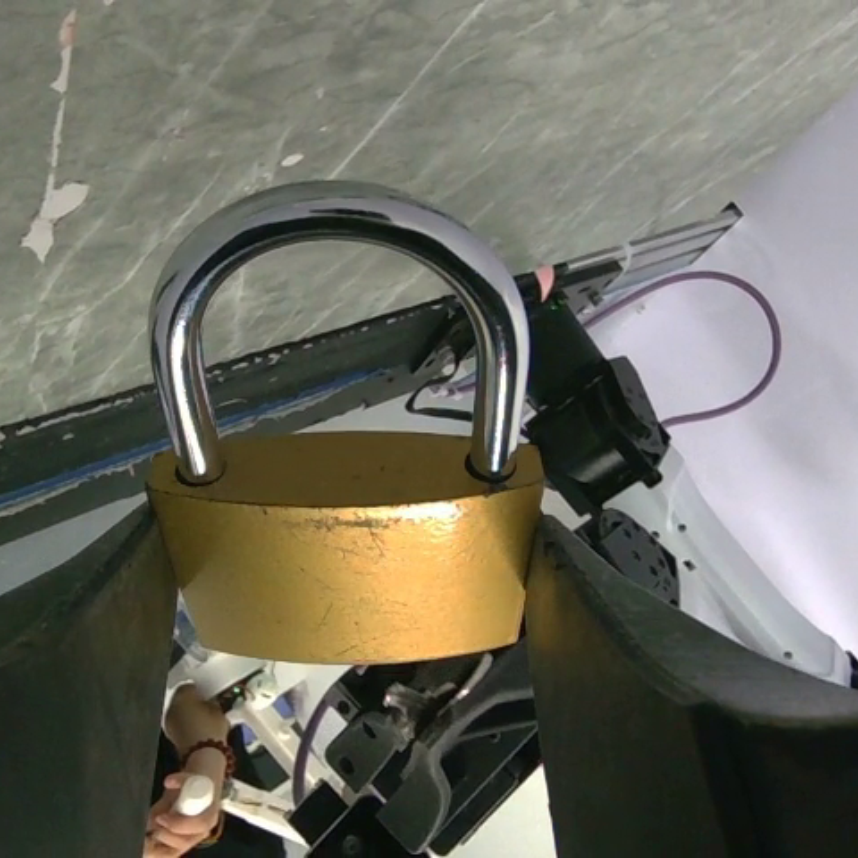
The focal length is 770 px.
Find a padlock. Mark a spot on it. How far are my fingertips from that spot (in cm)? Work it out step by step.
Where the fingertips would meet: at (361, 524), depth ≈ 14.9 cm
Padlock: at (349, 535), depth ≈ 12.0 cm
Forward = object depth - fingertip depth = 12.0 - 14.9 = -2.9 cm
Right of the fingertips ≈ -0.1 cm
Down from the fingertips ≈ -0.2 cm
Straight-line distance = √(forward² + right² + down²) = √((-2.9)² + (-0.1)² + (-0.2)²) = 2.9 cm
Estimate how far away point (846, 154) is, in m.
0.644
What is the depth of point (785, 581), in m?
0.812
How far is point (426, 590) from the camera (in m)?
0.127
